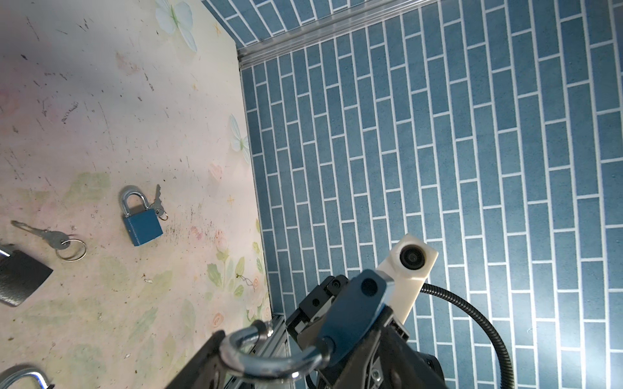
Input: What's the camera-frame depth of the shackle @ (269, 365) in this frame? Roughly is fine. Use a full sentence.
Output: The estimated depth of the shackle @ (269, 365) from the camera is 69 mm.
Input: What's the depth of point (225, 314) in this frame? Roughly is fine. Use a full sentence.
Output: The estimated depth of point (225, 314) from the camera is 426 mm.
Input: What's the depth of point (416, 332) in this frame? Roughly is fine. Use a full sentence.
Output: The estimated depth of point (416, 332) from the camera is 576 mm.
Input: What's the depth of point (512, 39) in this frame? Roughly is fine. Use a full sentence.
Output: The estimated depth of point (512, 39) from the camera is 476 mm.
